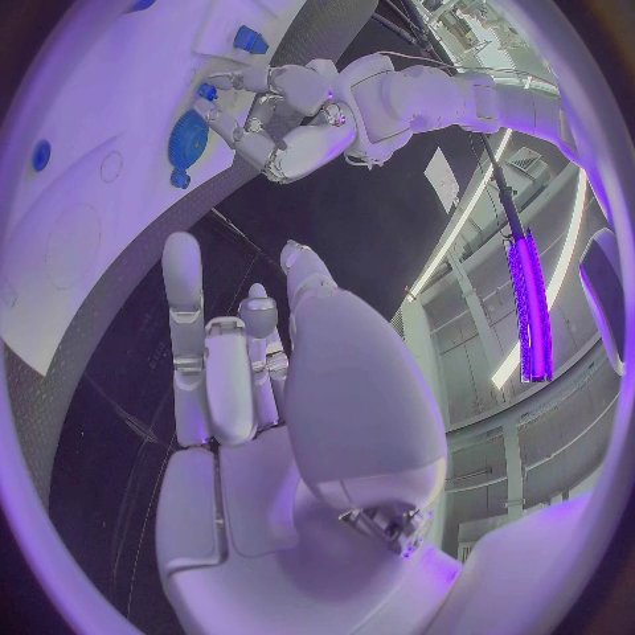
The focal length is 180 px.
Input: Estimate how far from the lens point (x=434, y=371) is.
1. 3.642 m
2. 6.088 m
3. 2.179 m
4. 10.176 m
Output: 3
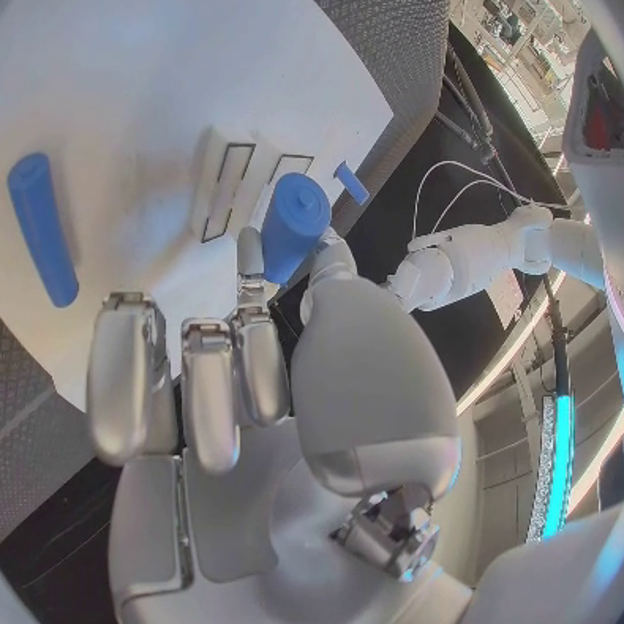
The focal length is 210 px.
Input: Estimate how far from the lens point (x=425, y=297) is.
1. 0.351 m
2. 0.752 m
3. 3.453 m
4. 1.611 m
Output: 1
